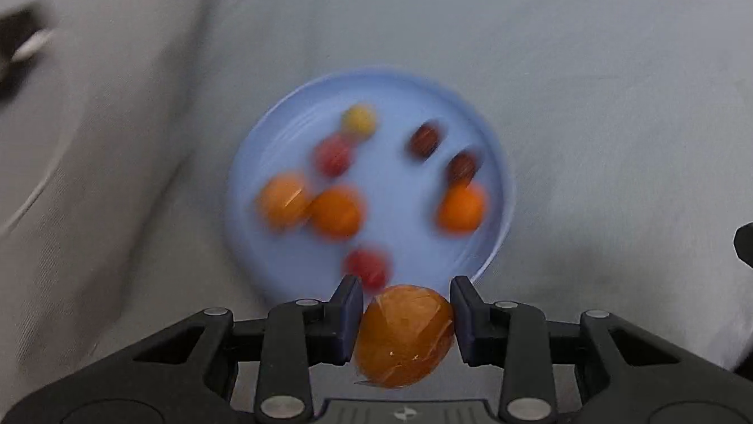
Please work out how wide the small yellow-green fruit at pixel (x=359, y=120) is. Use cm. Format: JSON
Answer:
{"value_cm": 2.7}
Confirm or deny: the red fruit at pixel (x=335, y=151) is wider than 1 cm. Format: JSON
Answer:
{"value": true}
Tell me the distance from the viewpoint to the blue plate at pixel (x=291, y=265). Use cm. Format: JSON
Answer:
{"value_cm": 27.3}
